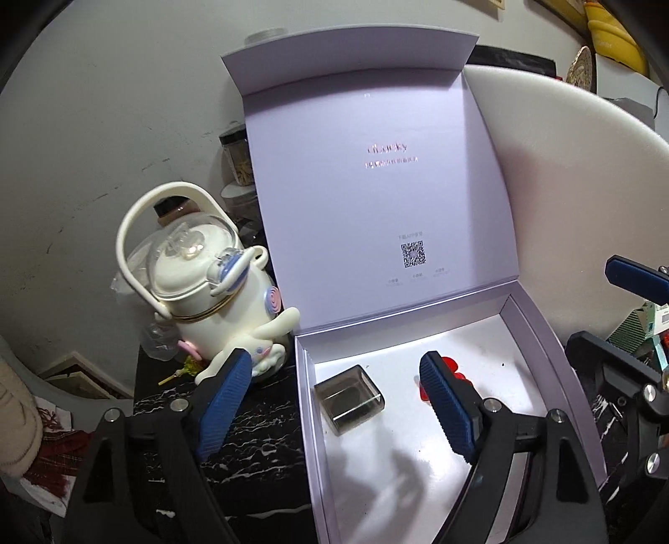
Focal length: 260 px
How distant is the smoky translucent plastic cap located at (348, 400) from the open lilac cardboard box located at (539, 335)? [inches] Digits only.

7.3

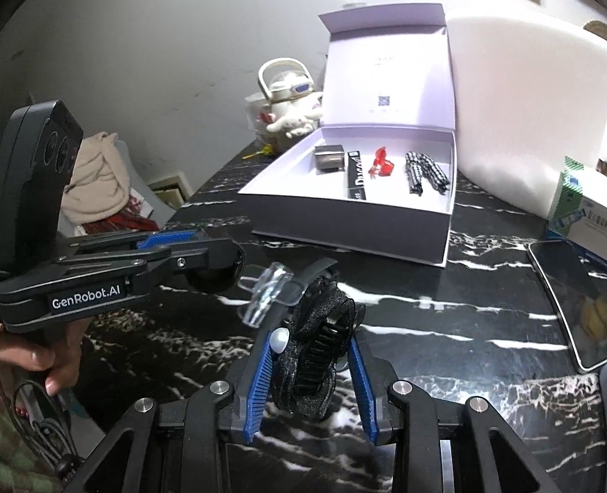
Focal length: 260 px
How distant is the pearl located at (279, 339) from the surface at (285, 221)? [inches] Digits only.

7.4

